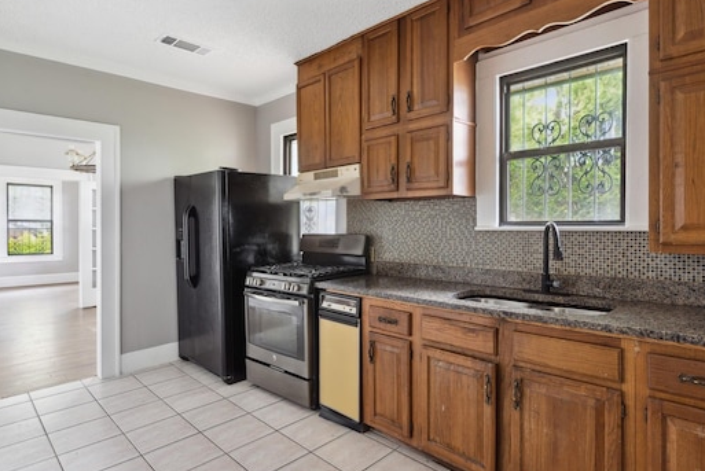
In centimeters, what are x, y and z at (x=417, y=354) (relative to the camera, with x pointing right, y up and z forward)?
(36, -66, 232)

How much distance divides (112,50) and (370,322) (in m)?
2.99

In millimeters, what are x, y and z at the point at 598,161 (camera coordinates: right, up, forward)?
(1370, 412, 2268)

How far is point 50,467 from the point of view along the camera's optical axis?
238cm

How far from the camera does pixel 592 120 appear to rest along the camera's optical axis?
229 cm

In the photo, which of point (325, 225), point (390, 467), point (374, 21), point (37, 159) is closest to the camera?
point (390, 467)

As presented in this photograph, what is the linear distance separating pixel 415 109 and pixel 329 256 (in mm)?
1499

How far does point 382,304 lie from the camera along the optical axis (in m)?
2.49

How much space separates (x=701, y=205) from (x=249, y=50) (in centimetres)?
314

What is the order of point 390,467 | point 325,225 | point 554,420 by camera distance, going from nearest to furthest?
point 554,420
point 390,467
point 325,225

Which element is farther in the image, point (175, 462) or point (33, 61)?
point (33, 61)

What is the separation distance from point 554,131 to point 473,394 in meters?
1.58

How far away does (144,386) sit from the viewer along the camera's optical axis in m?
3.50

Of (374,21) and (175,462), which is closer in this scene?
(175,462)

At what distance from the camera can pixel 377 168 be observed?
295cm

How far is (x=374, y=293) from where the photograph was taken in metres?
2.50

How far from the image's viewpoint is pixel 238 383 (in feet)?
11.6

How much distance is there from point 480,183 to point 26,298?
828cm

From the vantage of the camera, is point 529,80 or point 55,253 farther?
point 55,253

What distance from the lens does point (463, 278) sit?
2.75m

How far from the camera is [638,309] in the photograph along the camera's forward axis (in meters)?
1.86

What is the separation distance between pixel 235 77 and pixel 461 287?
293 cm

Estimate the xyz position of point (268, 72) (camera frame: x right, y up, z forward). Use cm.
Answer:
(-77, 151, 386)
